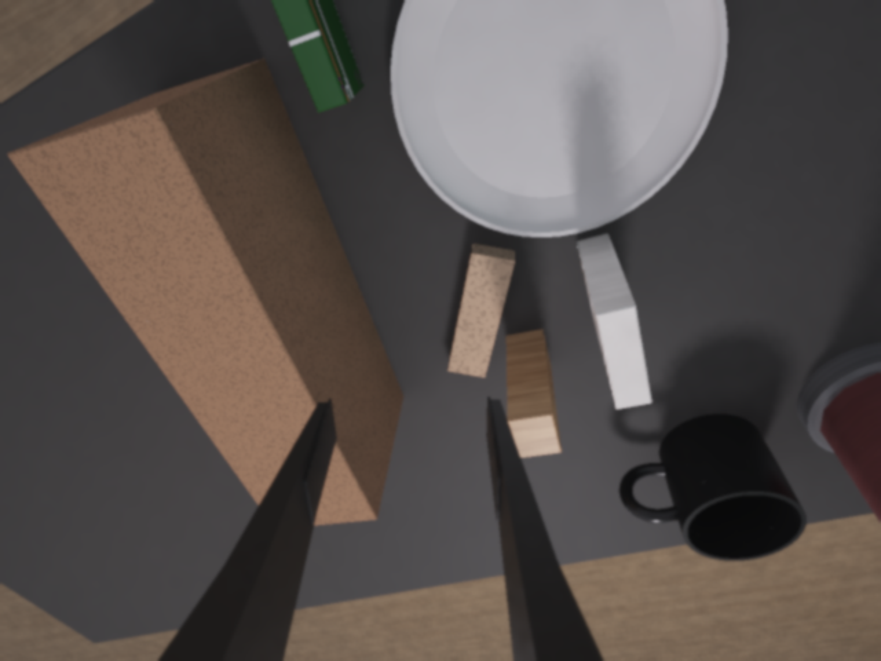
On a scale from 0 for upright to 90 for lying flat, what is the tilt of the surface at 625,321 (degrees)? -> 90°.
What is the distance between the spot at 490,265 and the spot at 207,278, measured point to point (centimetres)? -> 16.3 cm.
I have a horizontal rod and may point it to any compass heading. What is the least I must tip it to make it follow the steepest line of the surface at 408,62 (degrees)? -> 29°.
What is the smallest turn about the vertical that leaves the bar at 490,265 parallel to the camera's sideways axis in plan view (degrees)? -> 82°.
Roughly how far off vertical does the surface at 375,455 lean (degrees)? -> 0°.
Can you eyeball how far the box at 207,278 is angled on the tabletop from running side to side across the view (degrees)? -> 74°.
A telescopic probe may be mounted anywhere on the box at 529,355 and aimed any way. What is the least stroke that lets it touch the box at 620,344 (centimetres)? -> 3.4 cm.
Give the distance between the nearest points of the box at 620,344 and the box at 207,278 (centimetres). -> 14.4 cm.
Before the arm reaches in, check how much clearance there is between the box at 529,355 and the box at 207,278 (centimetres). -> 8.8 cm.
